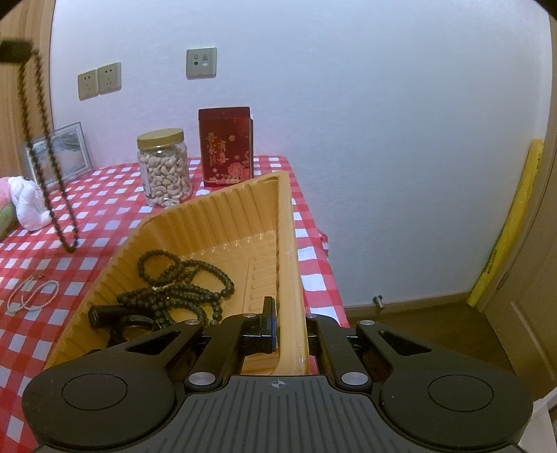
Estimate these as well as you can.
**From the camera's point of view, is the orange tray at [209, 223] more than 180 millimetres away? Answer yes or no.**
yes

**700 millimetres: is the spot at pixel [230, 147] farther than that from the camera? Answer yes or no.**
no

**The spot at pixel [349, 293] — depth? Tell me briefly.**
Relative to the camera, the spot at pixel [349, 293] sits at a depth of 1102 millimetres.

